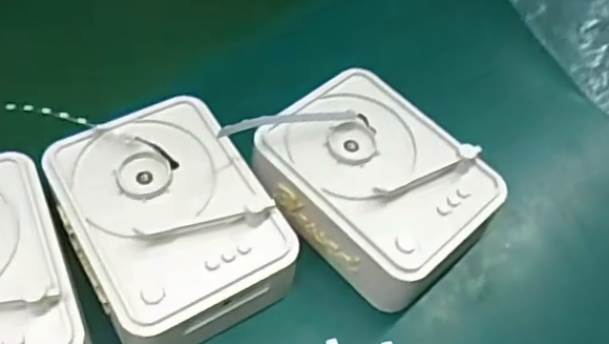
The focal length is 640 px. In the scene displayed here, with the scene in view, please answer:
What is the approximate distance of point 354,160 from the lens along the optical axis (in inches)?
14.44

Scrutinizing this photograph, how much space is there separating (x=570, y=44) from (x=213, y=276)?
1.135 ft

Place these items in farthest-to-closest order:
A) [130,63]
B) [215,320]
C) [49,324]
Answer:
[130,63], [215,320], [49,324]

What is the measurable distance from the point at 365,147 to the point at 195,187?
0.101 m

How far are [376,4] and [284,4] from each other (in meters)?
0.088

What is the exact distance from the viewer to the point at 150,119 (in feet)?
1.186

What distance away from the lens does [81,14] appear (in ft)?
1.853

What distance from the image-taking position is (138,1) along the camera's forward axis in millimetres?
588

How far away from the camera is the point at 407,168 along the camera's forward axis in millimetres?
365

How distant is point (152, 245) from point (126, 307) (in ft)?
0.107

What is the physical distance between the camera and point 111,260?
1.016 ft

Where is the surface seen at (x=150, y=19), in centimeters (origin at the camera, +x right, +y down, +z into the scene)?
(-14.3, -14.1, 59.2)

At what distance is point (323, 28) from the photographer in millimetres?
582

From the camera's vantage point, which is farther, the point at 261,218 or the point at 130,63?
the point at 130,63

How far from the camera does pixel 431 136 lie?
37.8cm

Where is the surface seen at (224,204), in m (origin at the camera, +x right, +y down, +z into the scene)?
(-0.042, 0.017, 0.335)

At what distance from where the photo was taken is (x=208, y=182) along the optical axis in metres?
0.346

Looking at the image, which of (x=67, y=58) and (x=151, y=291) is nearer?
(x=151, y=291)

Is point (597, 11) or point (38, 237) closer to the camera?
point (38, 237)

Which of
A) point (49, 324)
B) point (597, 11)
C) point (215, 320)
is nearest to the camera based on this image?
point (49, 324)

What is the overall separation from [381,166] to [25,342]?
203mm

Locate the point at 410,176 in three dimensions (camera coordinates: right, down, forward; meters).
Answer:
(0.060, 0.002, 0.363)
